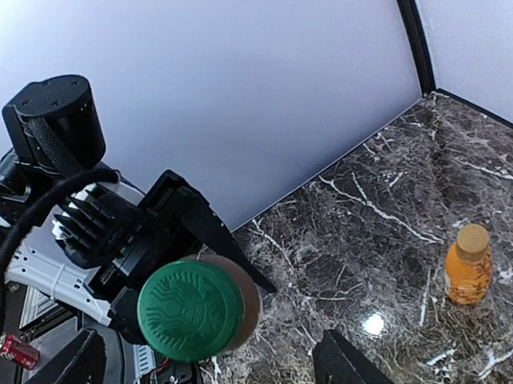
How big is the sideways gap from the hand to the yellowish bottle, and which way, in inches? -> Right 10.8 inches.
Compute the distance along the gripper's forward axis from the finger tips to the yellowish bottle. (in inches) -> 5.8 inches.
